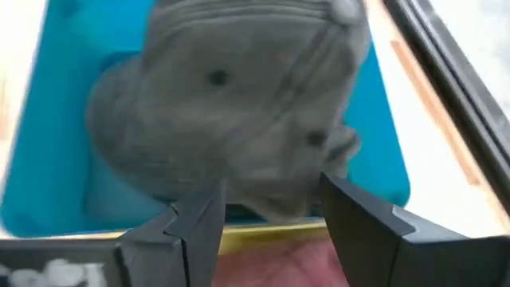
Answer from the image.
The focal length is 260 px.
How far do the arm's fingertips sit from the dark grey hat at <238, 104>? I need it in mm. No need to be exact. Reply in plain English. 40 mm from the fingertips.
